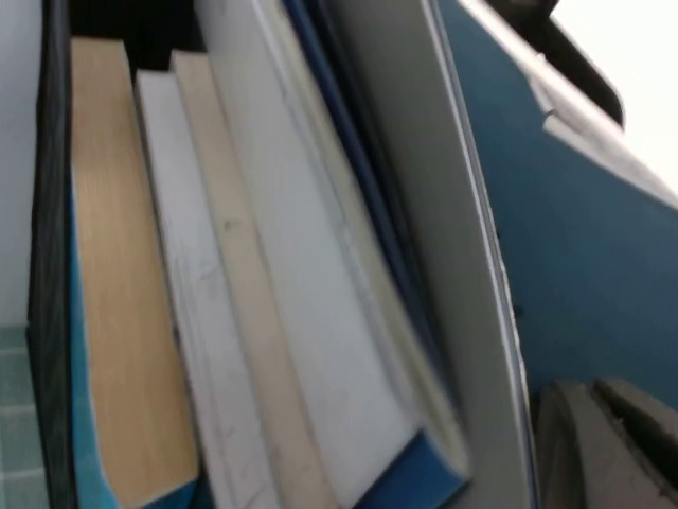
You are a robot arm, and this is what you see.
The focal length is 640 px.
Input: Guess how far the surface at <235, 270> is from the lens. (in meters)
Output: 0.208 m
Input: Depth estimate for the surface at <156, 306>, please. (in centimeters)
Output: 19.9 cm
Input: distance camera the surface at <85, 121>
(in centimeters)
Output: 23.7 cm
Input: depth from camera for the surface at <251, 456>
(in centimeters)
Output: 17.4 cm
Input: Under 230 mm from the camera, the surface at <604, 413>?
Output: Yes
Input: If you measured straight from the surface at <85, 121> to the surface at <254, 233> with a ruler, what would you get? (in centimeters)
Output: 7.9 cm
